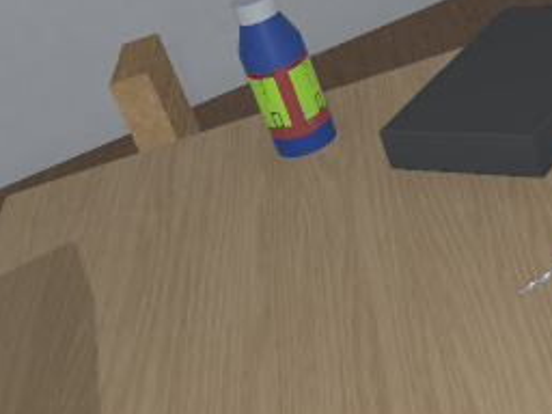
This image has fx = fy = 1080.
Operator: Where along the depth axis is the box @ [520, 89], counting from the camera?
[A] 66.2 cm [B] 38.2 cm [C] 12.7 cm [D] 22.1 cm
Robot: A
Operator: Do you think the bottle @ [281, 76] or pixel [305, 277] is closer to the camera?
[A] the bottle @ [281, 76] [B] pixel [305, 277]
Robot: B
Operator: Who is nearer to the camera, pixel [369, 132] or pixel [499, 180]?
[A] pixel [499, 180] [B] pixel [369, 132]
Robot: A
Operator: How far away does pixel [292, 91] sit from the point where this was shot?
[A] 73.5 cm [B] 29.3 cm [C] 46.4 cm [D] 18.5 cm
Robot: A
